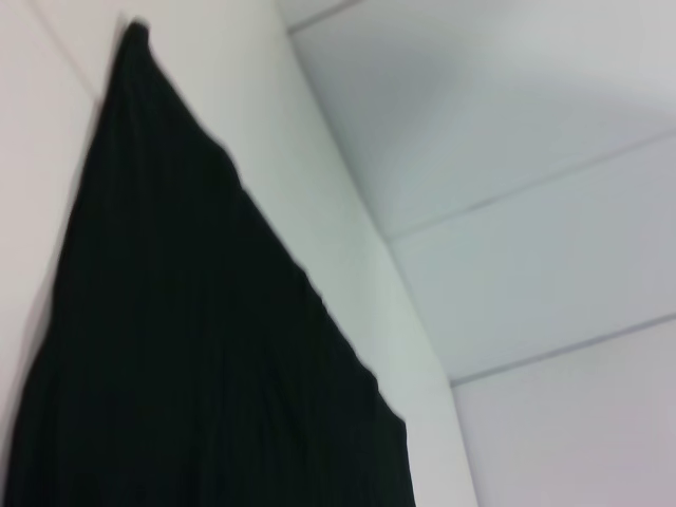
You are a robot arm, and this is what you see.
Prompt: How much farther from the camera is the spot at column 539, row 315 than the spot at column 632, row 487?
[a] 26.3 cm [b] 17.5 cm
Response: b

Prompt: Is it the case that the spot at column 196, row 454 lies farther from the camera than the spot at column 447, row 438?
[a] No [b] Yes
Response: a

Prompt: closest to cam between the spot at column 133, row 127 and the spot at column 204, row 101?
[a] the spot at column 133, row 127 [b] the spot at column 204, row 101
Response: a

Prompt: How much distance separates the camera from the spot at column 536, row 34?
[a] 87.4 cm [b] 124.2 cm
Response: a

Prompt: Say how far the spot at column 133, row 127 is from the spot at column 539, row 315.
[a] 47.1 cm [b] 93.1 cm [c] 23.8 cm [d] 184.1 cm
Response: b

Prompt: How far is the spot at column 536, row 34 located from the spot at column 196, row 454?
[a] 37.9 cm [b] 77.2 cm [c] 157.6 cm
Response: b

